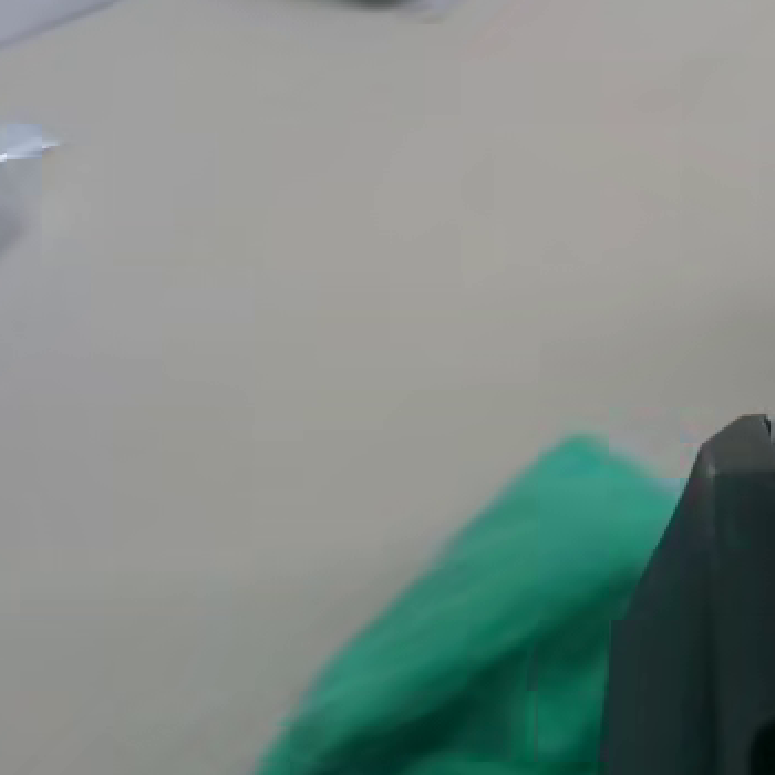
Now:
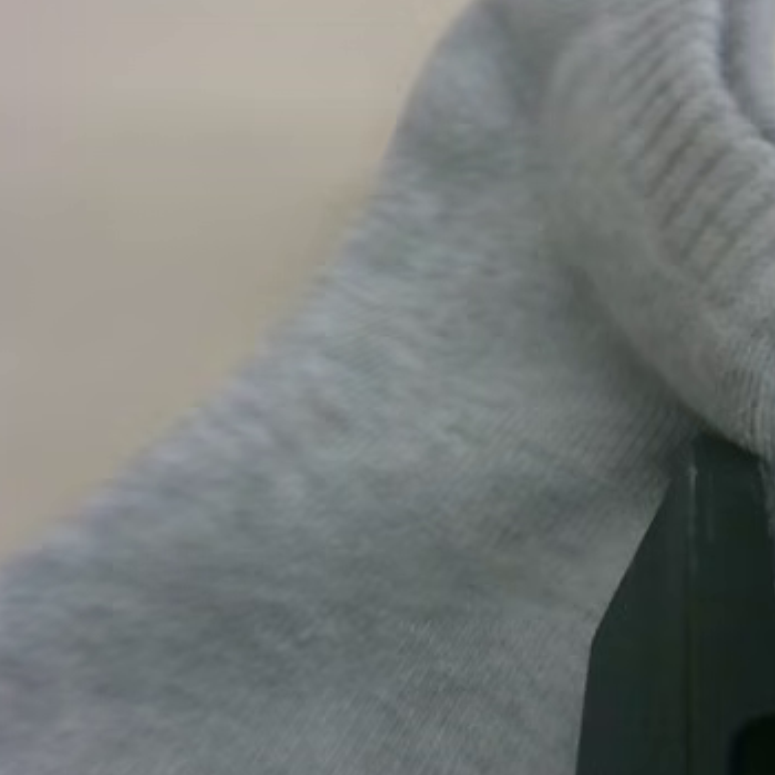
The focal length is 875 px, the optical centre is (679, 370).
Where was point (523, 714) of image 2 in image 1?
out of view
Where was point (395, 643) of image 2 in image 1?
out of view
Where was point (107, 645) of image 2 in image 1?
out of view
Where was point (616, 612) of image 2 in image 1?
on the gripper
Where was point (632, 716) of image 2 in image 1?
on the gripper
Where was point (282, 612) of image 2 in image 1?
out of view
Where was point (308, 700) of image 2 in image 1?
out of view
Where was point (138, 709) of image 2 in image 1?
out of view
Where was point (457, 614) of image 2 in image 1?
out of view
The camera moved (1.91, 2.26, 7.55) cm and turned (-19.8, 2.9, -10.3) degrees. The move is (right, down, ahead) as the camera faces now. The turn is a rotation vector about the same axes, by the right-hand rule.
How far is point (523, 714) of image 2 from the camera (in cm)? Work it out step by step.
Match in image 1: out of view, so can't triangulate
Estimated depth: about 8.5 cm
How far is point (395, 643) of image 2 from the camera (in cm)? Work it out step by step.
Match in image 1: out of view, so can't triangulate
Estimated depth: about 9.0 cm
